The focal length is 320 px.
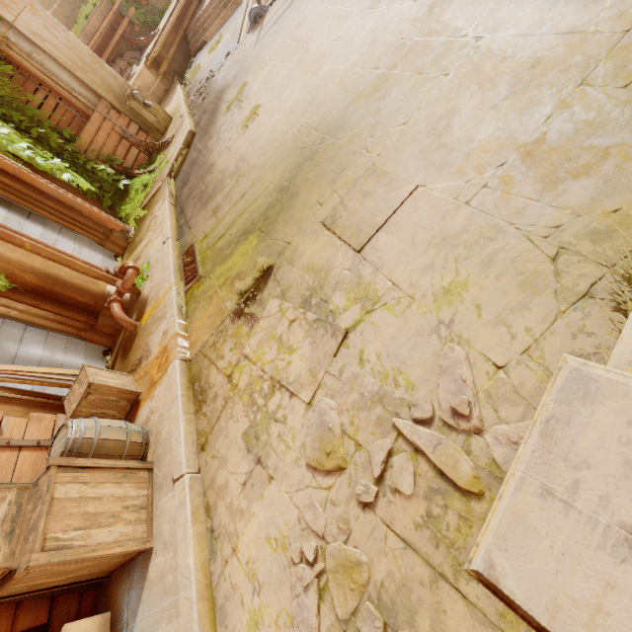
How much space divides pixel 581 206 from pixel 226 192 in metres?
5.15

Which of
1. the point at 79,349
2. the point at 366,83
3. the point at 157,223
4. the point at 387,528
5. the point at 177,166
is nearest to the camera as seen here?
the point at 387,528

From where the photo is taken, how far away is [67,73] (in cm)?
826

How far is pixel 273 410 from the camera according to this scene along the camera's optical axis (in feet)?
9.95

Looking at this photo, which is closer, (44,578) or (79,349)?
(44,578)

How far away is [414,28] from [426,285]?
12.3 feet

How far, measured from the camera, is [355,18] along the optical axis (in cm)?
518

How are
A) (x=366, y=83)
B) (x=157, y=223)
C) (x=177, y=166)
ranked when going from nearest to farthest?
(x=366, y=83)
(x=157, y=223)
(x=177, y=166)

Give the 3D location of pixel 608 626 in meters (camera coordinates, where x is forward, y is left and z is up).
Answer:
(0.64, -0.60, -0.63)

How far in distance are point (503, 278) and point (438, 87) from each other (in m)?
2.43

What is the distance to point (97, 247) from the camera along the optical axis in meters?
7.23

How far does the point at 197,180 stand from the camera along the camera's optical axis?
691 centimetres

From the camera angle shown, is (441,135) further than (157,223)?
No

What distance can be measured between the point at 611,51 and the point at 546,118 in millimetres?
588

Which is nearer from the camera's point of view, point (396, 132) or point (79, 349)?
point (396, 132)

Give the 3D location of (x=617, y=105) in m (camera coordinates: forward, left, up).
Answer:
(2.18, -2.08, 1.45)

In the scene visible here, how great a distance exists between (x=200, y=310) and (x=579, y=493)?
178 inches

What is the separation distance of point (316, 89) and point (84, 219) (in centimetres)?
581

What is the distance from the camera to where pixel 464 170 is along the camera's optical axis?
9.00ft

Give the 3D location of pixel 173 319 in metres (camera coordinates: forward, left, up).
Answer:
(4.64, 2.10, -0.05)

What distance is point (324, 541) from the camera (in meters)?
2.26

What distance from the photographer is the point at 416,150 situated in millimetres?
3189

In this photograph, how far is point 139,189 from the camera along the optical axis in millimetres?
8586
